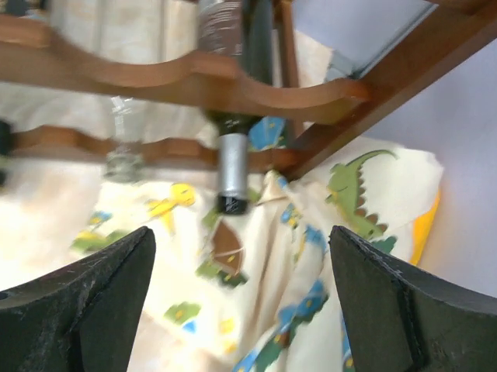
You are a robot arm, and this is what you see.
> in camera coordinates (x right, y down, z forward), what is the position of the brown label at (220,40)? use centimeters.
(-2.7, -12.8, 29.0)
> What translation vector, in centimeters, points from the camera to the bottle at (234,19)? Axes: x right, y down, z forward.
(-1.6, -15.0, 29.7)
